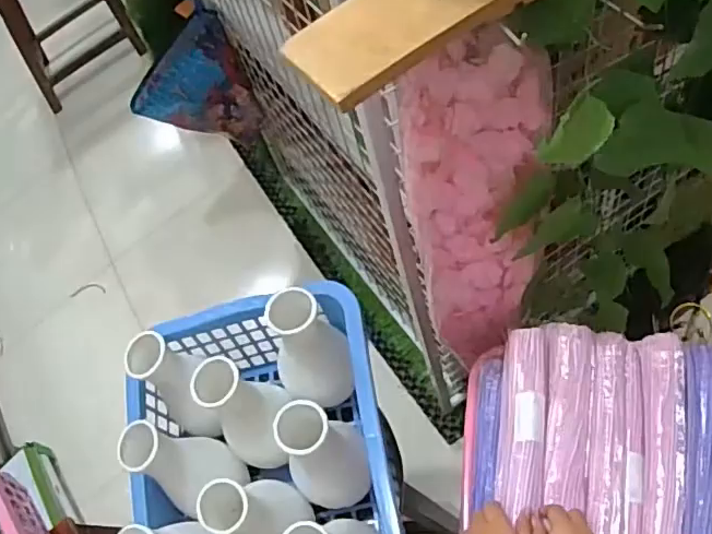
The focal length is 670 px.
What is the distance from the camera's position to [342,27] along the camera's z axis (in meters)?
0.500

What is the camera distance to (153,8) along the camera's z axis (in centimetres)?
191.7

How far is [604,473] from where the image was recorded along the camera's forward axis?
0.672m

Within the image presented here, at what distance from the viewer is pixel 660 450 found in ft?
2.228

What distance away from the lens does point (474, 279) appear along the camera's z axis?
30.32 inches

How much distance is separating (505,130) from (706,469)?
16.86 inches

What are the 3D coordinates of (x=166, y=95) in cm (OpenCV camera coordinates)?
(-40.6, -36.0, 133.6)

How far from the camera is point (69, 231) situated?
2086 millimetres

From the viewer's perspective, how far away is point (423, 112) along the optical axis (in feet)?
1.993

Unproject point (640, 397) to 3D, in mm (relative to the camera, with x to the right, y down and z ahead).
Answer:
(330, 150, 719)

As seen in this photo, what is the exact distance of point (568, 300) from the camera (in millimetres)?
893

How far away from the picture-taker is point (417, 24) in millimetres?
472

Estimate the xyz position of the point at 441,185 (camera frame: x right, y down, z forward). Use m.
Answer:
(0.084, -0.083, 0.669)
